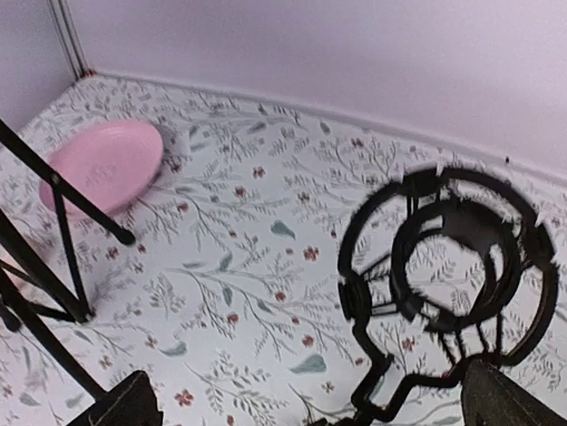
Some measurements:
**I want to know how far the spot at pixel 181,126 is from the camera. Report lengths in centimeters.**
The spot at pixel 181,126 sits about 56.9 centimeters away.

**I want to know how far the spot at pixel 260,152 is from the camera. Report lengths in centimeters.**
The spot at pixel 260,152 sits about 51.9 centimeters away.

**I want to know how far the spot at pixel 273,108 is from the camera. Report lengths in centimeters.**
The spot at pixel 273,108 sits about 58.4 centimeters away.

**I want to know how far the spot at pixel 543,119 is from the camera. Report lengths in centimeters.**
The spot at pixel 543,119 sits about 43.1 centimeters away.

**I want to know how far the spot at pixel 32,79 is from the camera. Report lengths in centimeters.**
The spot at pixel 32,79 sits about 65.9 centimeters away.

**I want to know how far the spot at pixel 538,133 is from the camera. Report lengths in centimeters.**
The spot at pixel 538,133 sits about 44.7 centimeters away.

